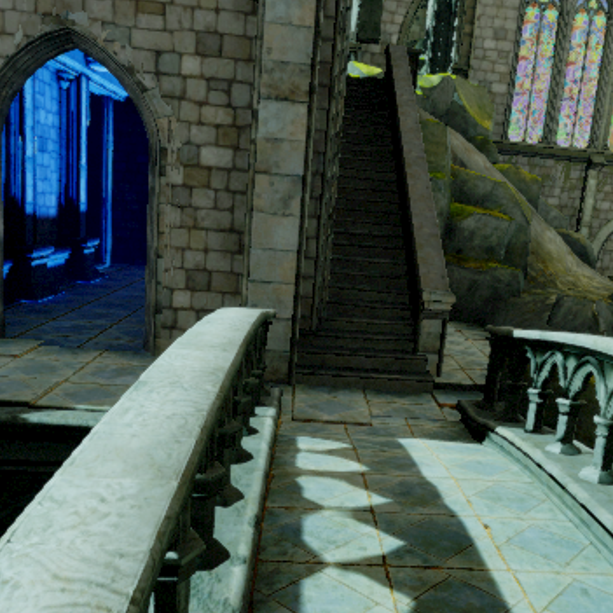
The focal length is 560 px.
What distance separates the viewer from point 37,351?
9434 mm

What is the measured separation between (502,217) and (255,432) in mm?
11303

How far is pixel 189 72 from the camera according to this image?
8826 millimetres

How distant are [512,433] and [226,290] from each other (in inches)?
210

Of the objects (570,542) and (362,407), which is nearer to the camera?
(570,542)

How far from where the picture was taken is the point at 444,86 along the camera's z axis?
62.4 feet

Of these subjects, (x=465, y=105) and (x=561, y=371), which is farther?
(x=465, y=105)

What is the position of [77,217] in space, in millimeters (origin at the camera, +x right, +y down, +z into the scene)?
(-6302, -2483, 16067)

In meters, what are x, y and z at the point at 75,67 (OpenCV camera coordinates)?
(-5.94, -6.24, 15.01)

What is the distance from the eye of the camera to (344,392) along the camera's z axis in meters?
8.48

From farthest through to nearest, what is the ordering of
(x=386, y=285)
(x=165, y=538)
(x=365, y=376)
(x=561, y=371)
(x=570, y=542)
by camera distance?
(x=386, y=285)
(x=365, y=376)
(x=561, y=371)
(x=570, y=542)
(x=165, y=538)

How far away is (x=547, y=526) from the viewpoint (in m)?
4.29

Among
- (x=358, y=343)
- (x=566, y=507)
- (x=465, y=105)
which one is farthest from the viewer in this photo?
(x=465, y=105)

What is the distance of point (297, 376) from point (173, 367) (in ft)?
20.2

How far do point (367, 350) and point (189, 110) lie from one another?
4.73 metres

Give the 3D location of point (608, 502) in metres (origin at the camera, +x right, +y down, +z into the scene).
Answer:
(2.30, 1.48, 4.08)

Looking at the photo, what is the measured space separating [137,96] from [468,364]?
7.11 meters

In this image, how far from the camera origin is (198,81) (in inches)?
349

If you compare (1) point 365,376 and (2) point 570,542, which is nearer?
(2) point 570,542

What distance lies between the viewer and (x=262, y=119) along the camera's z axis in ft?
26.0

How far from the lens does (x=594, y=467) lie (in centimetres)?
449

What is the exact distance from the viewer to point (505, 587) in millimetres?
3484

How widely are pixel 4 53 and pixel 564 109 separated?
157 ft
